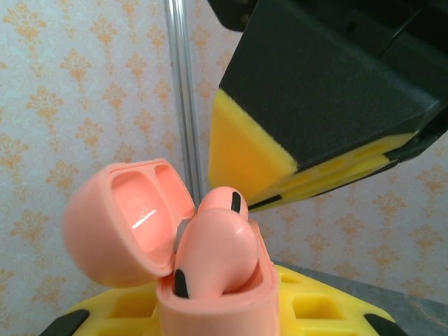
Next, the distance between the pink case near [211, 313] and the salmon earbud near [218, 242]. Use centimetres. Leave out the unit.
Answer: 1.1
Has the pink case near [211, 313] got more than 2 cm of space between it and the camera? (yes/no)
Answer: Yes.
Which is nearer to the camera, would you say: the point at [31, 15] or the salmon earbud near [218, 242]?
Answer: salmon earbud near [218, 242]
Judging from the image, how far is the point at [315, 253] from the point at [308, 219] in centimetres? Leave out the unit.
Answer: 8.8
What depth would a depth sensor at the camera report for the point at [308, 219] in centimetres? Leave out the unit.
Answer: 69.4
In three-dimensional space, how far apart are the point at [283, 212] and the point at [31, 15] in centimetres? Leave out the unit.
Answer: 62.6
